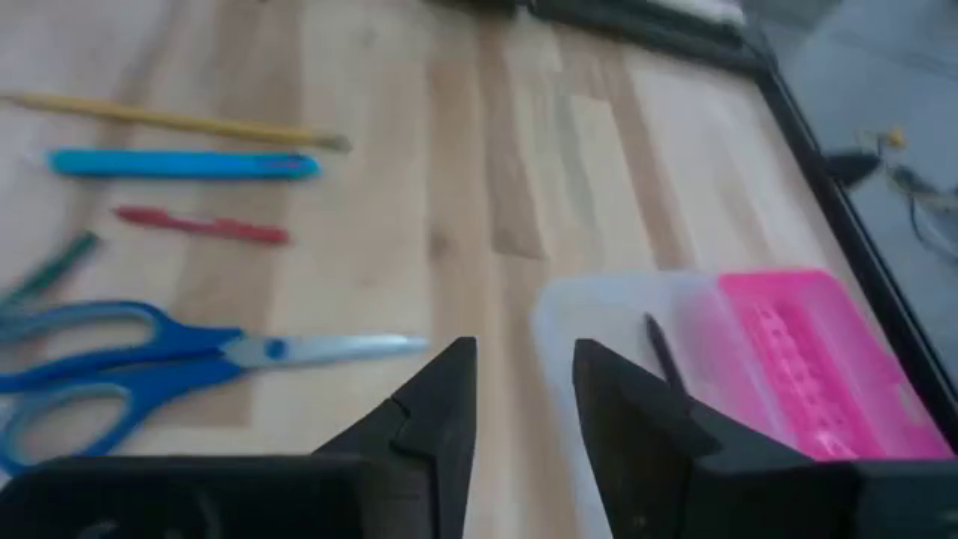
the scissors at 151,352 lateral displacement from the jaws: Left by 16 cm.
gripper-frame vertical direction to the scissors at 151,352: Down.
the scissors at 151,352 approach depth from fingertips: 10 cm.
